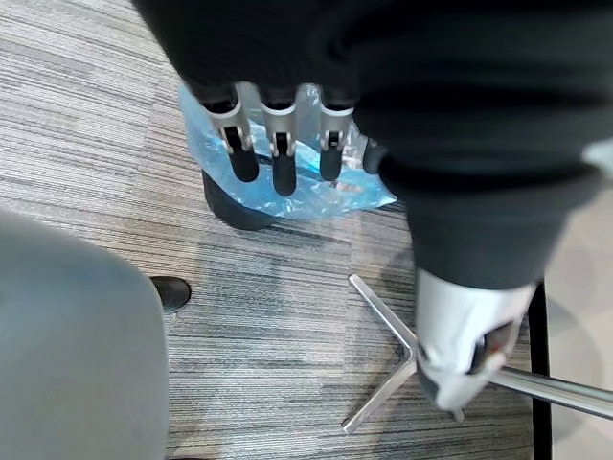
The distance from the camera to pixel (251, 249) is 58.9 cm.
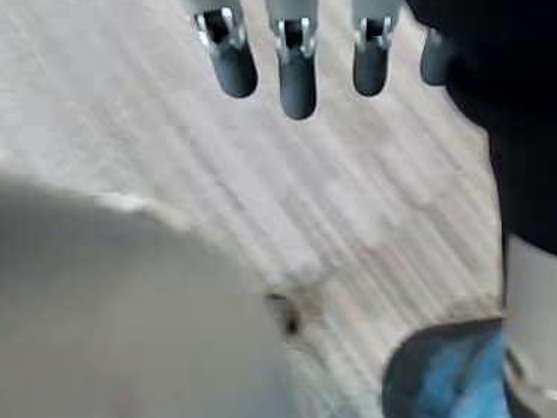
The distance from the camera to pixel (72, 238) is 16.0 cm.
